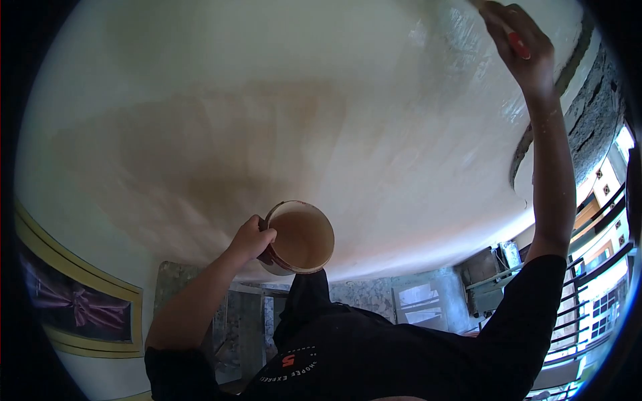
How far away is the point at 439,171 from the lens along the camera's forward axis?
543 mm

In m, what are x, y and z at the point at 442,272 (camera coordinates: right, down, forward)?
(1.347, 0.918, 2.043)

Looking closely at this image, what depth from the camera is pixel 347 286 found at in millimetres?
1812

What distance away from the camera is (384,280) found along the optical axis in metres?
1.938

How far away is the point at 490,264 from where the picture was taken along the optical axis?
1673mm

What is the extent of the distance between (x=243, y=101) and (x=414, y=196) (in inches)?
23.10

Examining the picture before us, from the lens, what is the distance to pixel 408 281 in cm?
196.1

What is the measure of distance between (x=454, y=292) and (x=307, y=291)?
2.130 meters

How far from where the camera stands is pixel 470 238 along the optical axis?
48.22 inches

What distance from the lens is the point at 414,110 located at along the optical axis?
0.357 metres

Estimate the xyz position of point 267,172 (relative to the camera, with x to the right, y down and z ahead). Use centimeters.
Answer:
(-15.0, -5.7, 49.0)

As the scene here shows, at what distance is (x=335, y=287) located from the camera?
70.06 inches

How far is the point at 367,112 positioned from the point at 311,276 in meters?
0.633

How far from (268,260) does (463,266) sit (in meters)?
2.711

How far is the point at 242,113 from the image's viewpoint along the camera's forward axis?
34.2cm

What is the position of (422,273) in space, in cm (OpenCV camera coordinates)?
(106.8, 88.9, 204.3)
